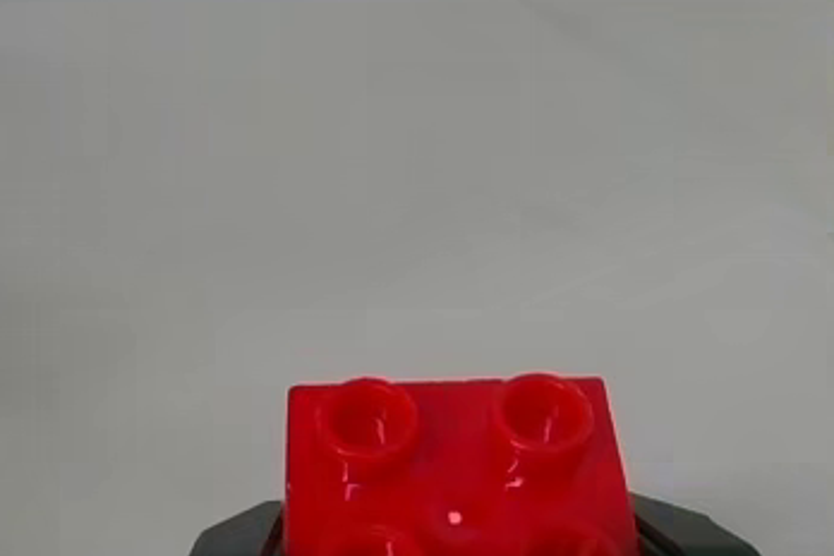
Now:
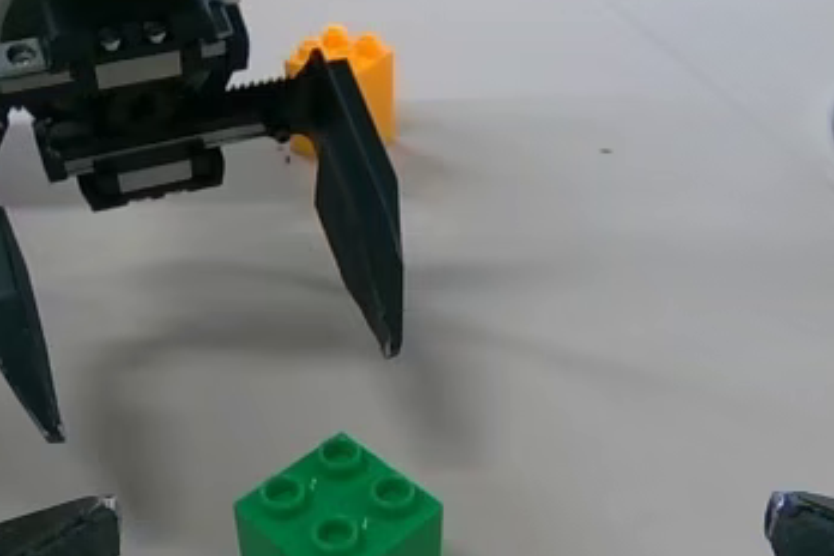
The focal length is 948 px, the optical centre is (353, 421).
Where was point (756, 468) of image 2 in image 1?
[254, 134]
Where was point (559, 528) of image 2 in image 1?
[50, 230]
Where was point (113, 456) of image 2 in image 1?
out of view
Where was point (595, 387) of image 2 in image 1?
[88, 87]
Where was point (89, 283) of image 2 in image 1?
out of view
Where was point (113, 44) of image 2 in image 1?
out of view
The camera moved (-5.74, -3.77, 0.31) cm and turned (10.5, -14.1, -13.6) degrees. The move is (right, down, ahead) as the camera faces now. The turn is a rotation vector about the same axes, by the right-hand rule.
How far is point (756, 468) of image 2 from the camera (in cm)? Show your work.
Same point in image 1: (254, 134)
Lens distortion: small
Corrected for the turn = (254, 134) rotated by (-10.5, 14.1, 13.6) degrees = (535, 325)
Parallax in x = 535 - 756 = -221 px
Pixels from centre = 535 - 353 = 182 px
Depth = (focal length × move right - pixels from centre × move ahead) / parallax = (948 × (-5.74) - 182 × 0.31) / (-221) = (-5441.52 - 56.42) / (-221) = -5497.94 / (-221) = 24.9 cm
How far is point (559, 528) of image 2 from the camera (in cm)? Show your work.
Same point in image 1: (50, 230)
Lens distortion: small
Corrected for the turn = (50, 230) rotated by (-10.5, 14.1, 13.6) degrees = (325, 375)
Parallax in x = 325 - 559 = -234 px
Pixels from centre = 325 - 353 = -28 px
Depth = (focal length × move right - pixels from centre × move ahead) / parallax = (948 × (-5.74) - (-28) × 0.31) / (-234) = (-5441.52 - (-8.68)) / (-234) = -5432.84 / (-234) = 23.2 cm
